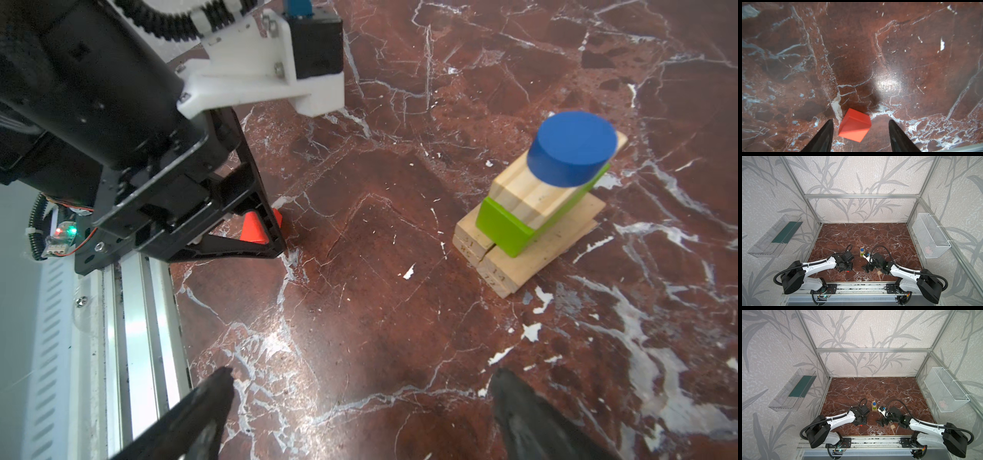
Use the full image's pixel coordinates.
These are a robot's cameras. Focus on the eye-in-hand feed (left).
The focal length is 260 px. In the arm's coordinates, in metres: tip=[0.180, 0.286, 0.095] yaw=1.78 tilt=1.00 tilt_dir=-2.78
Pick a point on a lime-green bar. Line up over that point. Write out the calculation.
Lime-green bar: pixel (506, 230)
Where the gripper would land: (386, 383)
Gap right in the picture ≈ 0.077 m
Gap up in the picture ≈ 0.069 m
Picture right, in the arm's axes = (cos(yaw), sin(yaw)) = (cos(1.78), sin(1.78)) = (-0.208, 0.978)
Picture up, in the arm's axes = (-sin(yaw), cos(yaw)) = (-0.978, -0.208)
Move = gap right × picture right + gap up × picture up = 0.077 × (-0.208, 0.978) + 0.069 × (-0.978, -0.208) = (-0.083, 0.061) m
New position = tip + move = (0.180, 0.286) + (-0.083, 0.061) = (0.097, 0.347) m
Distance to move = √((-0.083)² + 0.061²) = 0.103 m
Lined up before moving (within 0.02 m)? 0.103 ≥ 0.02, so no
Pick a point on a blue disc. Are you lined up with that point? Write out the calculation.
Blue disc: pixel (571, 154)
Where the gripper would land: (386, 383)
Gap right in the picture ≈ 0.097 m
Gap up in the picture ≈ 0.081 m
Picture right, in the arm's axes = (cos(yaw), sin(yaw)) = (cos(1.78), sin(1.78)) = (-0.208, 0.978)
Picture up, in the arm's axes = (-sin(yaw), cos(yaw)) = (-0.978, -0.208)
Move = gap right × picture right + gap up × picture up = 0.097 × (-0.208, 0.978) + 0.081 × (-0.978, -0.208) = (-0.099, 0.078) m
New position = tip + move = (0.180, 0.286) + (-0.099, 0.078) = (0.081, 0.364) m
Distance to move = √((-0.099)² + 0.078²) = 0.126 m
Lined up (within 0.02 m)? 0.126 ≥ 0.02, so no
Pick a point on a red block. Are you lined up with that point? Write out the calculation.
Red block: pixel (252, 232)
Where the gripper would land: (386, 383)
Gap right in the picture ≈ -0.110 m
Gap up in the picture ≈ 0.109 m
Picture right, in the arm's axes = (cos(yaw), sin(yaw)) = (cos(1.78), sin(1.78)) = (-0.208, 0.978)
Picture up, in the arm's axes = (-sin(yaw), cos(yaw)) = (-0.978, -0.208)
Move = gap right × picture right + gap up × picture up = -0.110 × (-0.208, 0.978) + 0.109 × (-0.978, -0.208) = (-0.084, -0.130) m
New position = tip + move = (0.180, 0.286) + (-0.084, -0.130) = (0.096, 0.156) m
Distance to move = √((-0.084)² + (-0.130)²) = 0.155 m
Lined up (within 0.02 m)? 0.155 ≥ 0.02, so no
